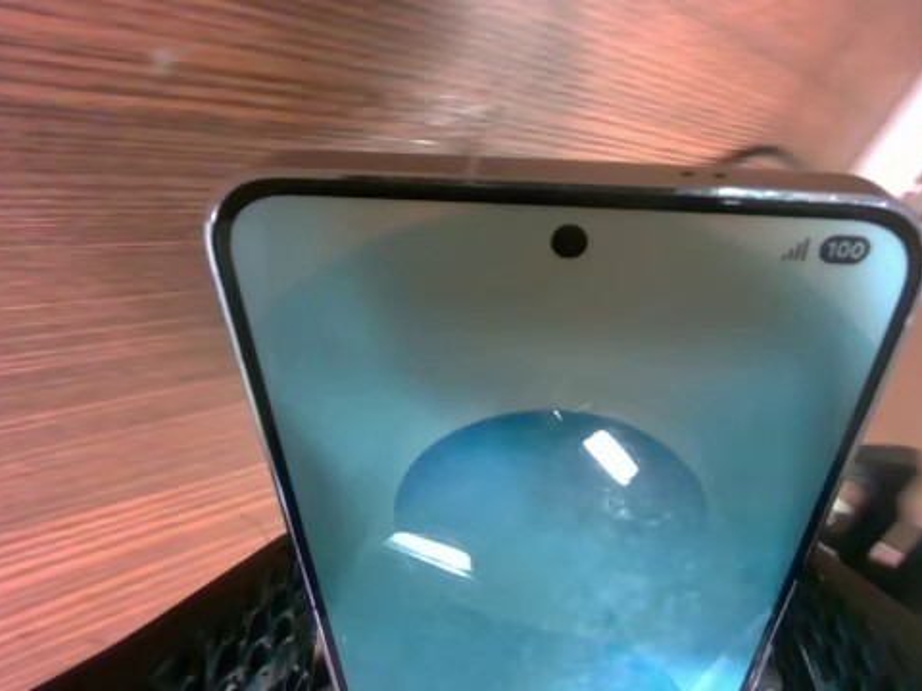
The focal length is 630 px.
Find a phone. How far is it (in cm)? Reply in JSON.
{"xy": [567, 346], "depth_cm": 6.9}
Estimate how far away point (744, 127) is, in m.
0.279
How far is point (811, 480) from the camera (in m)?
0.078
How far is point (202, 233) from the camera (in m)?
0.144
